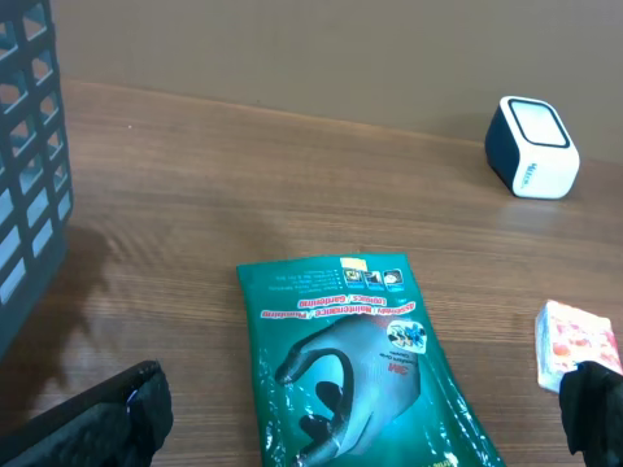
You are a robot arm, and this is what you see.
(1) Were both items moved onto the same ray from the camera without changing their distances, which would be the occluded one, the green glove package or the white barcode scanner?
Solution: The white barcode scanner
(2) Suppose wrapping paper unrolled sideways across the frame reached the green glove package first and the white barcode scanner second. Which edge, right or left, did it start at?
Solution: Left
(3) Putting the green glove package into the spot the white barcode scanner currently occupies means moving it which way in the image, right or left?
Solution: Right
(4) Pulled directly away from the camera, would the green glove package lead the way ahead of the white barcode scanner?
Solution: No
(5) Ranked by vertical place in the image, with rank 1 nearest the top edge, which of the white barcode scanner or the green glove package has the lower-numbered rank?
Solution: The white barcode scanner
